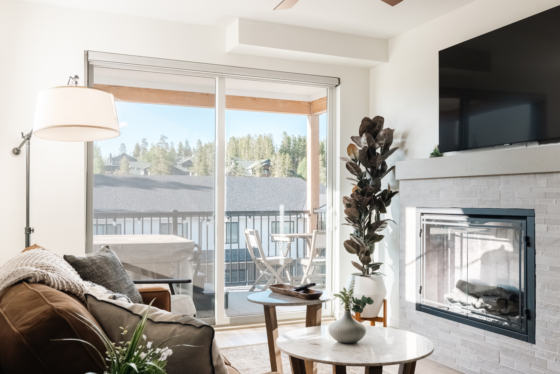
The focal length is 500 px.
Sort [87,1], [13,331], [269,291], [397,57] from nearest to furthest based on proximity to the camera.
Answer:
[13,331] → [269,291] → [87,1] → [397,57]

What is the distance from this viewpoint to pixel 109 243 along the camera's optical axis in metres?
4.19

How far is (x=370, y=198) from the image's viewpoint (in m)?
4.20

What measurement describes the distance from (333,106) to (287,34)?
35.6 inches

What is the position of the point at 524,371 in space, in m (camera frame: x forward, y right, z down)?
(2.90, 1.44, 1.09)

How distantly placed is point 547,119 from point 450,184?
0.75m

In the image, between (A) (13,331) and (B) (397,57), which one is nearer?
(A) (13,331)

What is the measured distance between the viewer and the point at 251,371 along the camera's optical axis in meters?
3.32

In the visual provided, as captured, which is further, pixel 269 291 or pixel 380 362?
pixel 269 291

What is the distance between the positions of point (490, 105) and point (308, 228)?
2.06m

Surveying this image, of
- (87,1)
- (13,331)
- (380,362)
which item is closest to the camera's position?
(13,331)

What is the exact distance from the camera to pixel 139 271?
4.27 m

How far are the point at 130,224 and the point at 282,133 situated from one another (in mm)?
1629

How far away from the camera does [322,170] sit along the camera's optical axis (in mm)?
4988

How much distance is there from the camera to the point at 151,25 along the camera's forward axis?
13.9 ft

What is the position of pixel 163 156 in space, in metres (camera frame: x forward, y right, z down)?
(4.38, -1.01, -0.27)

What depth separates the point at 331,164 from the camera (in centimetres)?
497

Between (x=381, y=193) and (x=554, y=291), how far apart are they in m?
1.71

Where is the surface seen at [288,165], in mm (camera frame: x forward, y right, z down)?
(4860, 86, -206)

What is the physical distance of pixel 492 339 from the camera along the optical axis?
3137mm

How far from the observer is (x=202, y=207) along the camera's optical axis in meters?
4.49

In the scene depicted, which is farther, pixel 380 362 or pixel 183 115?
pixel 183 115

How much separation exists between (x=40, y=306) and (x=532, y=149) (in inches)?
107
